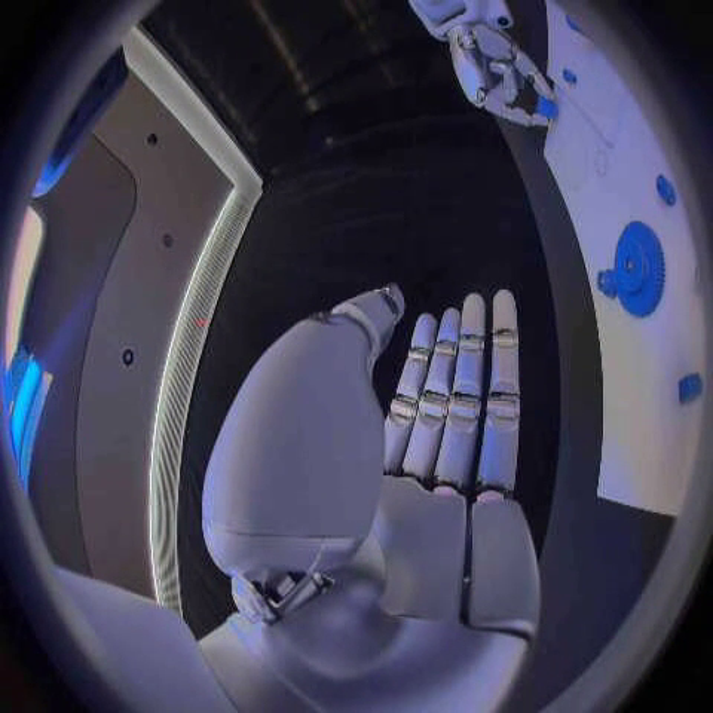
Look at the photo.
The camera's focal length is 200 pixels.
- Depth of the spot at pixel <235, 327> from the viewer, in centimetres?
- 95.0 centimetres
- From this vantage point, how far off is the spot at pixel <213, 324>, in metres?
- 1.083 metres
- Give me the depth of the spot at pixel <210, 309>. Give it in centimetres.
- 110.6 centimetres
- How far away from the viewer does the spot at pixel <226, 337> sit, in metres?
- 0.969 metres
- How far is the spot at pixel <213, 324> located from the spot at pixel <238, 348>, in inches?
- 15.7 inches
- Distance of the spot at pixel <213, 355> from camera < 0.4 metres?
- No
